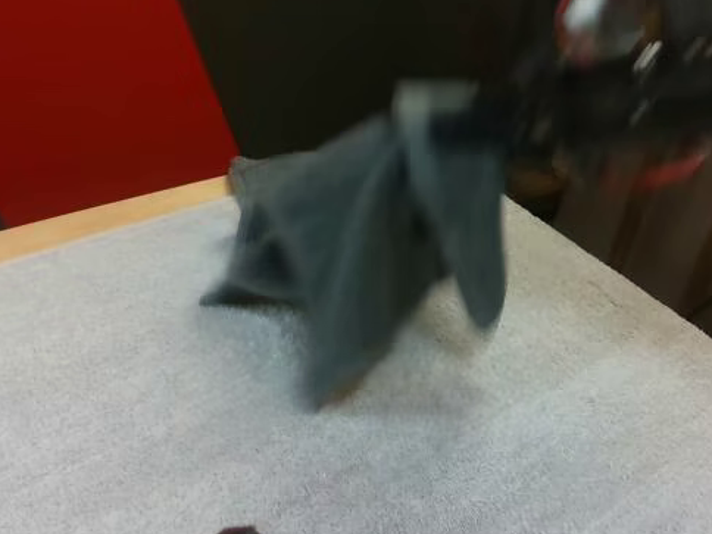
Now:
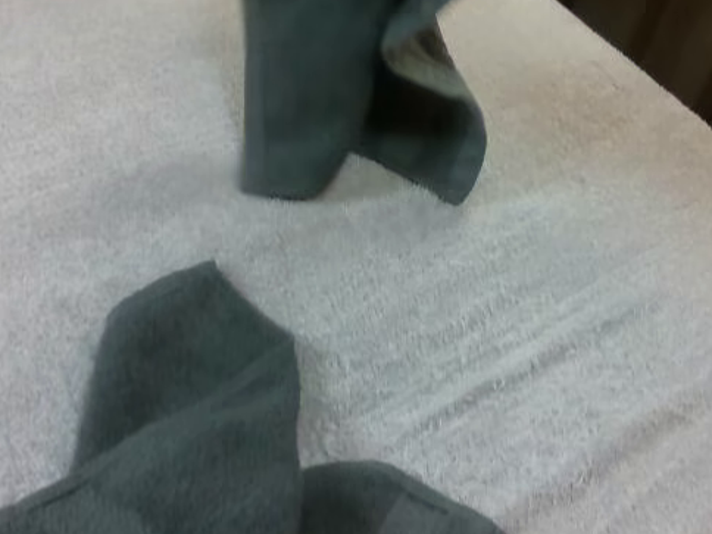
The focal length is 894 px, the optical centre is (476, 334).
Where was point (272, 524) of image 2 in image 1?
out of view
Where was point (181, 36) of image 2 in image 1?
[205, 295]
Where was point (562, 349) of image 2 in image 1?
out of view
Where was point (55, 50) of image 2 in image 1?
[87, 321]
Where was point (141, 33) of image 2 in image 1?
[168, 296]
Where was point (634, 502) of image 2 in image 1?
out of view
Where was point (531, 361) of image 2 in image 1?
out of view
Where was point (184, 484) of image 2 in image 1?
out of view
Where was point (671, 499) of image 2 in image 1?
out of view
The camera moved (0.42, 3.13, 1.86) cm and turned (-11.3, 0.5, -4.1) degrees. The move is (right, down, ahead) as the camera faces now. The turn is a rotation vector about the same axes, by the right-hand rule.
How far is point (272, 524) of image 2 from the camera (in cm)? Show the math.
In image 1: out of view, so can't triangulate
Depth by eye ~ 35.1 cm
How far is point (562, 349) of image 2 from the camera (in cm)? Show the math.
In image 1: out of view, so can't triangulate
Depth by eye ~ 47.4 cm
